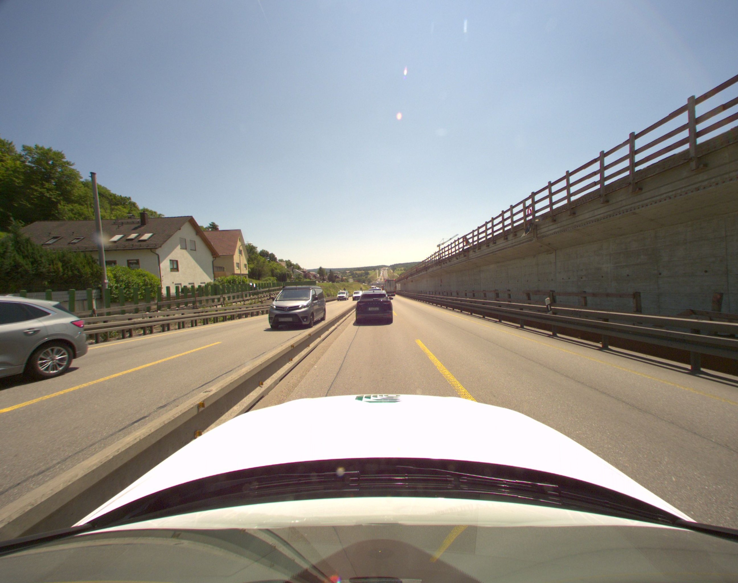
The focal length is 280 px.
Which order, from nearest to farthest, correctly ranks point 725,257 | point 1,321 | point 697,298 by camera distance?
point 1,321 < point 725,257 < point 697,298

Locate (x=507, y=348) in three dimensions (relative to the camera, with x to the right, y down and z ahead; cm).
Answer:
(338, 147, 702)

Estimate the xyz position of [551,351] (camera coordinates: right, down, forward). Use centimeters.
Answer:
(433, 148, 676)

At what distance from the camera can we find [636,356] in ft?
19.9

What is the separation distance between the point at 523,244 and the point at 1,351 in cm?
1832

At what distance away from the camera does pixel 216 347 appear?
8.23m

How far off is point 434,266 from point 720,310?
30.9m

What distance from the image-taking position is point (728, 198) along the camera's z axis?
680cm

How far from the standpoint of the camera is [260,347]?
799 centimetres

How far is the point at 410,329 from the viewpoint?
10.8m

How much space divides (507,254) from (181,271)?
35.5 meters

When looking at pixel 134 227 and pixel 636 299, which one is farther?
pixel 134 227

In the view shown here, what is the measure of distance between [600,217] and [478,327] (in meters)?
5.83

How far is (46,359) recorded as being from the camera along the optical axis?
5275 millimetres

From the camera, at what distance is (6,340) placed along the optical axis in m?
4.71

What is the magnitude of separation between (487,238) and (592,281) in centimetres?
851

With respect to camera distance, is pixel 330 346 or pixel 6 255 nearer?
pixel 330 346

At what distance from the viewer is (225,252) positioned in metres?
50.8

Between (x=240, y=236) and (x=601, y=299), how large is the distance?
57749 mm

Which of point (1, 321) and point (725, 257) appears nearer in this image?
point (1, 321)

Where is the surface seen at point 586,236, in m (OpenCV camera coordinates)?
(8.85, -2.19, 11.52)

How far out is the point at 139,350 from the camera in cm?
799

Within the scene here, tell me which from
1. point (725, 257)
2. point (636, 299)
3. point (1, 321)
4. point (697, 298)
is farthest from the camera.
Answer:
point (636, 299)
